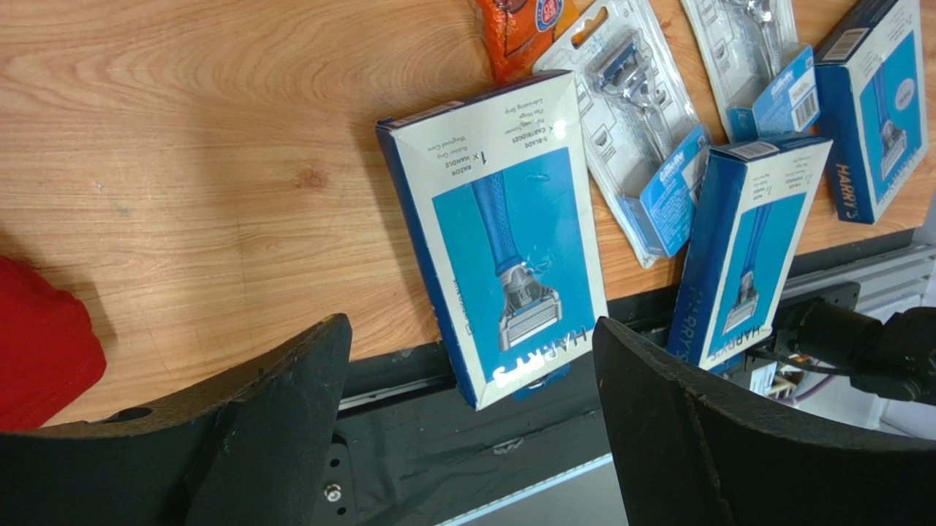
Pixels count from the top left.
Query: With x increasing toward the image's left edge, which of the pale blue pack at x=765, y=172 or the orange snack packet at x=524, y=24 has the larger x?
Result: the orange snack packet
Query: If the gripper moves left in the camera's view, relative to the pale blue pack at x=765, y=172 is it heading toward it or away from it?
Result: away from it
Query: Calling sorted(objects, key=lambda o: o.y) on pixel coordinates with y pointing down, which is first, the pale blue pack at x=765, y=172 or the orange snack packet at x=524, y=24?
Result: the orange snack packet
